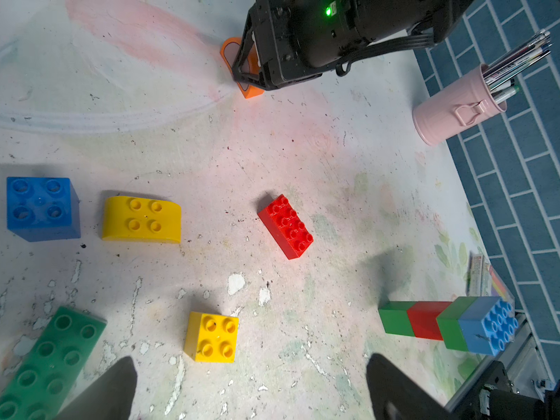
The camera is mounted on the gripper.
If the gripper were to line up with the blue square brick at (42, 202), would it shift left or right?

left

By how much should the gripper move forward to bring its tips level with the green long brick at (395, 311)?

16.3 cm

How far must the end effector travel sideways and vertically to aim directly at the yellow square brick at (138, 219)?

left 9.2 cm, up 0.5 cm

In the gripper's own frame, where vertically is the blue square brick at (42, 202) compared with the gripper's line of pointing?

up 3.2 cm

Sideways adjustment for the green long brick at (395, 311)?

right 18.7 cm

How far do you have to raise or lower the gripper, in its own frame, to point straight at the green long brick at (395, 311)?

down 14.4 cm

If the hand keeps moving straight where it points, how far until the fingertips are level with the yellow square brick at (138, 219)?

11.1 cm

